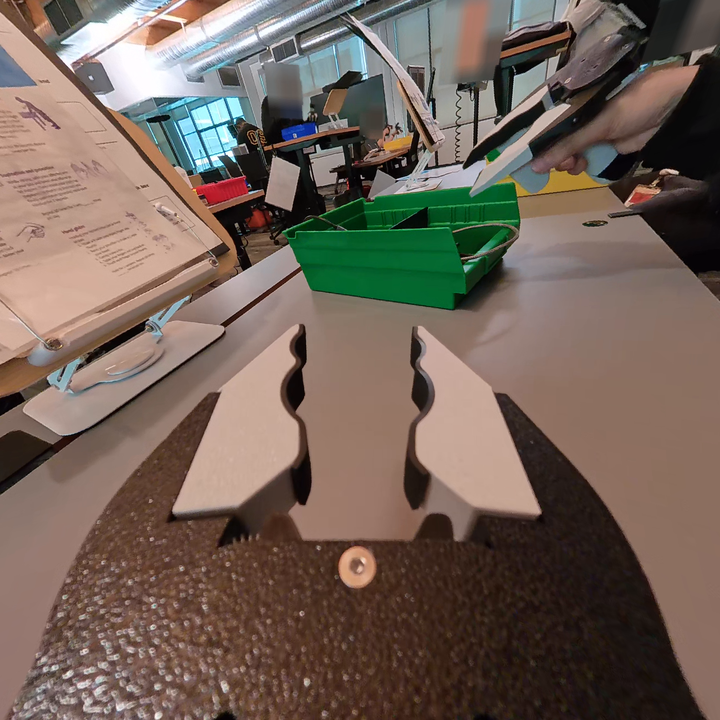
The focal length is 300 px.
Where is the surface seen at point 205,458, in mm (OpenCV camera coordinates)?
(-37, 24, 73)

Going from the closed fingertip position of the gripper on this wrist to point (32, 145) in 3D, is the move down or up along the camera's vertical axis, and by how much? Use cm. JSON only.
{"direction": "up", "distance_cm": 19.9}

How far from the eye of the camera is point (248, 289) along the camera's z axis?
60.1 centimetres

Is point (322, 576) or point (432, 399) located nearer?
point (322, 576)

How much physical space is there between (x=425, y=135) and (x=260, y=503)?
128.2 centimetres

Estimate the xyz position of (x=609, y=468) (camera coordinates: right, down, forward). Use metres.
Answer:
(0.155, 0.067, 0.187)

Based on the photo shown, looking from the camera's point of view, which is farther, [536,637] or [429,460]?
[429,460]

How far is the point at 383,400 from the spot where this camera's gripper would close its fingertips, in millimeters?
135

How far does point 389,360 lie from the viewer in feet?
1.056

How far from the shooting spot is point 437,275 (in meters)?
0.358

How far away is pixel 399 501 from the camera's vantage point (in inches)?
7.72

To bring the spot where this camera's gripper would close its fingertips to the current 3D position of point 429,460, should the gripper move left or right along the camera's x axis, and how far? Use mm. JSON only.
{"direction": "right", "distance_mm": 17}

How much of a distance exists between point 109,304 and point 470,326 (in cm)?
37.5

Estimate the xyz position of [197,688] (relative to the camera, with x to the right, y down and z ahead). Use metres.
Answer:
(-0.021, 0.042, 0.038)

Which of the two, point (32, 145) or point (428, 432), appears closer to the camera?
point (428, 432)

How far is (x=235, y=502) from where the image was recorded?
0.063 meters

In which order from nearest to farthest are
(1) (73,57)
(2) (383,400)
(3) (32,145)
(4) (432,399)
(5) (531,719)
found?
(5) (531,719), (4) (432,399), (2) (383,400), (3) (32,145), (1) (73,57)

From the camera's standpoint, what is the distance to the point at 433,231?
0.321 meters

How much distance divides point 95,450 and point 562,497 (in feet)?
1.268

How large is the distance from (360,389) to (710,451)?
0.788 ft

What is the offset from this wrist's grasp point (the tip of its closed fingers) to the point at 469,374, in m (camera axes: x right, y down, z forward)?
(0.037, 0.019, -0.051)

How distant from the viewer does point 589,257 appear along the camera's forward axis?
1.386ft

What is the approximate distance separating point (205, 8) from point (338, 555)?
26.309 feet

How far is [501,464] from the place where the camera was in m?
0.072

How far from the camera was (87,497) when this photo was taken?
250 mm

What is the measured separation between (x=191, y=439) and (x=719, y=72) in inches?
17.84

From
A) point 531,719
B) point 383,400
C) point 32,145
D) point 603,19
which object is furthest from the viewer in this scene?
point 603,19
